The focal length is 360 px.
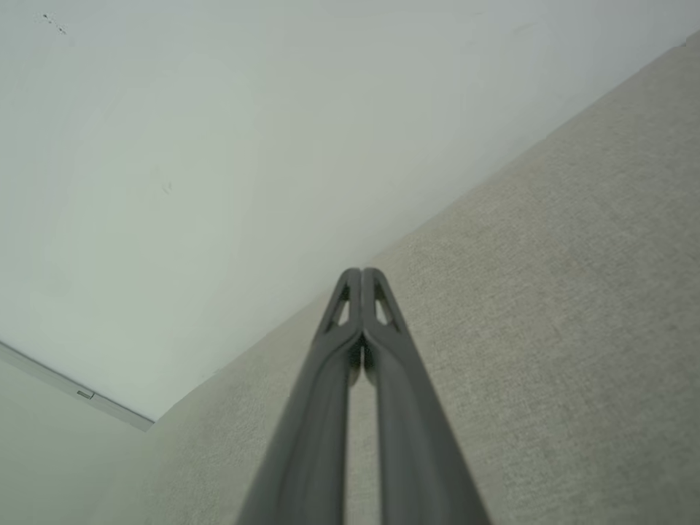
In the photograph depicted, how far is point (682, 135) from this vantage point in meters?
0.223

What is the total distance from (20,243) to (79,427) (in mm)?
508

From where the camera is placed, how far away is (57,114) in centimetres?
54.6

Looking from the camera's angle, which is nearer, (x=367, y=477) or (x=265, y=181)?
(x=367, y=477)

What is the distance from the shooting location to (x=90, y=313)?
768 mm

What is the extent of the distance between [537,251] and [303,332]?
0.280 metres

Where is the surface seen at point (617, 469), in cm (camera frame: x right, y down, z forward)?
(11.0, 8.5, 14.0)

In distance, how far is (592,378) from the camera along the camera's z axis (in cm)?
16.8

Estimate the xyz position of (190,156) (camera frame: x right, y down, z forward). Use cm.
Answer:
(-25.6, -17.1, 57.3)

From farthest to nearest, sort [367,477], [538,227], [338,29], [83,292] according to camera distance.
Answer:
1. [83,292]
2. [338,29]
3. [538,227]
4. [367,477]

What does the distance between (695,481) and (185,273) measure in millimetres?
734

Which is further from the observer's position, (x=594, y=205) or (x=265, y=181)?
(x=265, y=181)

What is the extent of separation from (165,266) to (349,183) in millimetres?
396

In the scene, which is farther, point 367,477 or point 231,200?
point 231,200

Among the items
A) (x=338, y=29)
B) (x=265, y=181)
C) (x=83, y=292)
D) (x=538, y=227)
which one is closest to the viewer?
(x=538, y=227)

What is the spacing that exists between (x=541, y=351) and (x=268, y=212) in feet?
1.677

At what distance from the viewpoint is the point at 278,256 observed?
0.669 metres

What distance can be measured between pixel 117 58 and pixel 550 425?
65.9cm

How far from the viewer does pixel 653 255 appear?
0.608 feet

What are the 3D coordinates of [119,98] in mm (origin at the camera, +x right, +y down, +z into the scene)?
(-347, -247, 530)

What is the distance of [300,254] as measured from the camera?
665 mm

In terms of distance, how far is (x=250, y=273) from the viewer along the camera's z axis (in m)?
0.693

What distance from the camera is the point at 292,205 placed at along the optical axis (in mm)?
611
